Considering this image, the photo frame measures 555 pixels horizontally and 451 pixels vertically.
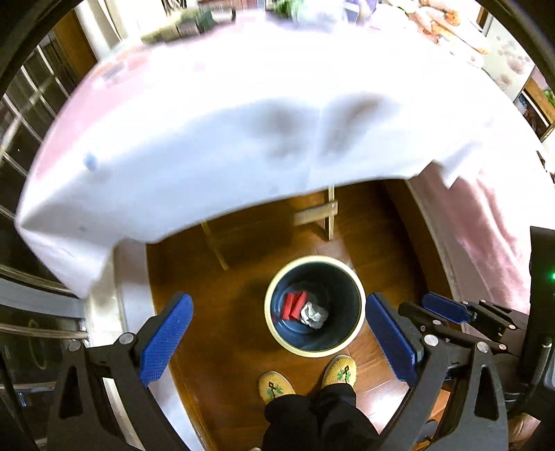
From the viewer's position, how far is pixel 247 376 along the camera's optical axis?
2.032ft

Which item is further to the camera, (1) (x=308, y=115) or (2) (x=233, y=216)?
(2) (x=233, y=216)

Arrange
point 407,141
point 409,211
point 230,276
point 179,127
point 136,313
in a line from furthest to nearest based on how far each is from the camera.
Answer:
1. point 230,276
2. point 409,211
3. point 136,313
4. point 407,141
5. point 179,127

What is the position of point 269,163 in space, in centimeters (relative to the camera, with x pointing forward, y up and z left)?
(17.4, 6.0, 0.7)

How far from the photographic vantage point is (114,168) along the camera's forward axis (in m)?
0.115

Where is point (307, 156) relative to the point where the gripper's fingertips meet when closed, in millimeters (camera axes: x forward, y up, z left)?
(48, 103, -27)

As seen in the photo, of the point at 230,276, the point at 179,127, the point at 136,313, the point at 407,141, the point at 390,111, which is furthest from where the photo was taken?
the point at 230,276

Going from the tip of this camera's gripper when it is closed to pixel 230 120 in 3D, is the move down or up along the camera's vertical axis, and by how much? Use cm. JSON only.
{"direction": "up", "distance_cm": 10.8}

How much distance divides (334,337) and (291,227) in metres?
0.422

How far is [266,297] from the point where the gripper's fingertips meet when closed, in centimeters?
36.4

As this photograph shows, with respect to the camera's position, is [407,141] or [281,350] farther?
[281,350]

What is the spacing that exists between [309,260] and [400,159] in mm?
333

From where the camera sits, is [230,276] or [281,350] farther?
[230,276]

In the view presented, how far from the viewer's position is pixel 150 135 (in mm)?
112

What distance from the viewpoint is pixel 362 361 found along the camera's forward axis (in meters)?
0.622

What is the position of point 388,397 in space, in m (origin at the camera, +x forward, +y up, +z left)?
(0.562, -0.633, -0.433)

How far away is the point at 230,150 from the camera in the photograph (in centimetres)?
14.6

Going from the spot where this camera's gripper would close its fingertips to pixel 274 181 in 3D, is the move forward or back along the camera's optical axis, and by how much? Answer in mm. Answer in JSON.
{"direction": "forward", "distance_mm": 73}

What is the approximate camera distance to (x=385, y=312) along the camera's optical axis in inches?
3.31

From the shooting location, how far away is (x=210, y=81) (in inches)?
4.97

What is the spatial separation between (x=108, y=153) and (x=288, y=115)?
0.431 feet

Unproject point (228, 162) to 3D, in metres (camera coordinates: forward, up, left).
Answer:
(0.159, 0.056, 0.038)

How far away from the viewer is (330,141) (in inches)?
6.54

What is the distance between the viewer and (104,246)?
21.2 centimetres

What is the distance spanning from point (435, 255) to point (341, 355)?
0.452 m

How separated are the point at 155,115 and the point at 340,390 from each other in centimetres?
72.7

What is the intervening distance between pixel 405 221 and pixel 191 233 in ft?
2.579
